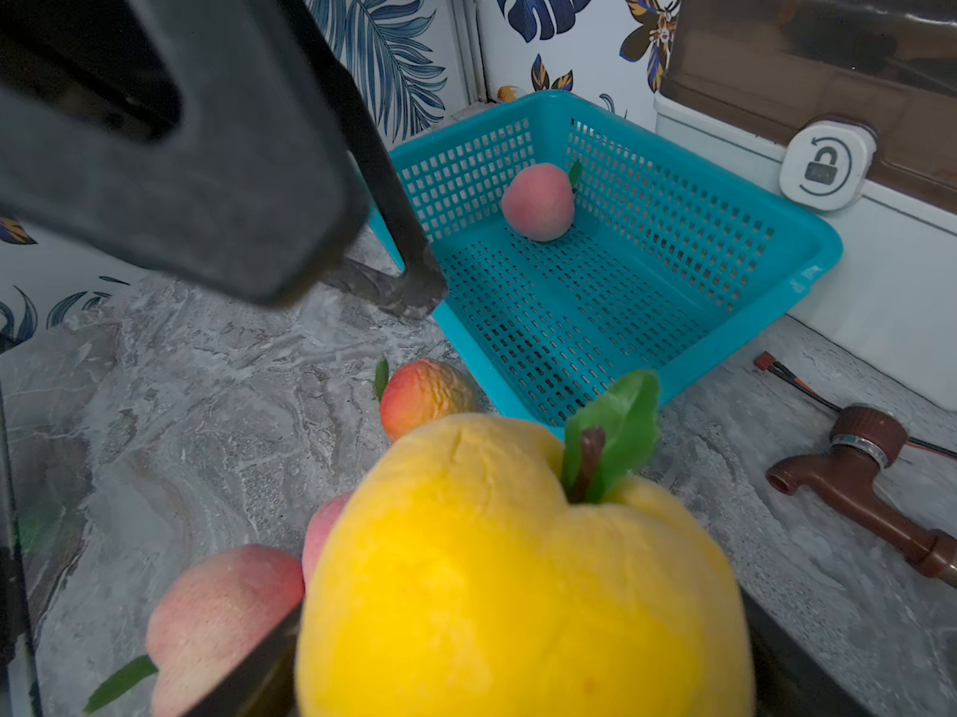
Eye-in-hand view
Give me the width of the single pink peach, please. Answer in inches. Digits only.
3.0
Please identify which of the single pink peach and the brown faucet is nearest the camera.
brown faucet
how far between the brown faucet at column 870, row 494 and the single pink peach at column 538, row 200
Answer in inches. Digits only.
13.8
